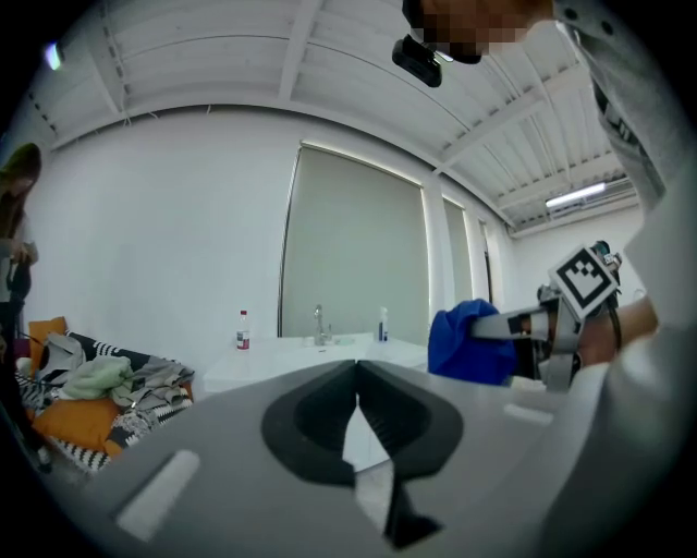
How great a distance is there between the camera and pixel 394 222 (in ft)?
5.395

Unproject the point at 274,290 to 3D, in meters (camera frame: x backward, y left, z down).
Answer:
(-0.969, 0.488, 0.073)

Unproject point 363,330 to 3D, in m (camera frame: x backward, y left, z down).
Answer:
(-1.360, -0.086, 0.443)

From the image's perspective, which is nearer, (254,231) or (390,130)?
(254,231)

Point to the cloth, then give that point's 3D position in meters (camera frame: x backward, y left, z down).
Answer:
(468, 343), at (-0.183, -0.153, 0.086)

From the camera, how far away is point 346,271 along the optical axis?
1.358 metres

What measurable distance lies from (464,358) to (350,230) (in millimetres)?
1352

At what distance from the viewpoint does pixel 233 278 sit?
0.874 metres

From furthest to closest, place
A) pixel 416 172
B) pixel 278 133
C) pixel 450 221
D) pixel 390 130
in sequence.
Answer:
1. pixel 450 221
2. pixel 416 172
3. pixel 390 130
4. pixel 278 133

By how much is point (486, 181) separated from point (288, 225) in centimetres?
309.9

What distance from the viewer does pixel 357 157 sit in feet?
5.002

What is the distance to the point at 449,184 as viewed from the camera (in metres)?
2.085

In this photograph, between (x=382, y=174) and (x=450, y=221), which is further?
(x=450, y=221)

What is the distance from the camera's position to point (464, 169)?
191.1 cm

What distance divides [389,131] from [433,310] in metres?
2.013

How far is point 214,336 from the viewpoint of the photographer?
782 millimetres

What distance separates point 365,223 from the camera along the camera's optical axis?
4.887 ft

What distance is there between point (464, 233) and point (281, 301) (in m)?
2.706
